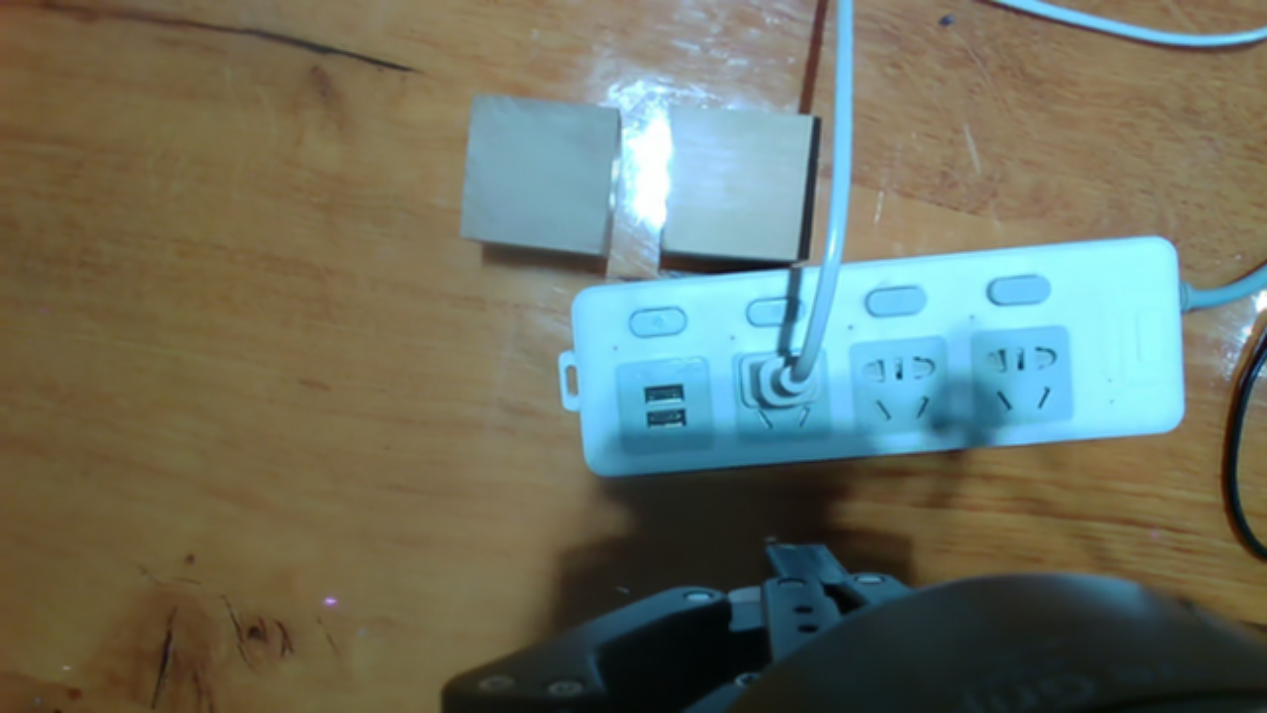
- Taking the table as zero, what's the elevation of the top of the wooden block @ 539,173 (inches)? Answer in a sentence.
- The top of the wooden block @ 539,173 is 2.1 in above the table.
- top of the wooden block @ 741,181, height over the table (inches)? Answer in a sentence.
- The top of the wooden block @ 741,181 is 1.9 in above the table.
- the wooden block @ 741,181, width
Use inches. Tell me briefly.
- The breadth of the wooden block @ 741,181 is about 1.8 in.
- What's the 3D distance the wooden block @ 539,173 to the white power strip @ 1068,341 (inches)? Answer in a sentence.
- The vector from the wooden block @ 539,173 to the white power strip @ 1068,341 has a length of 7.5 in.
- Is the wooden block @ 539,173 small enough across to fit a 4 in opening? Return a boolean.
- True
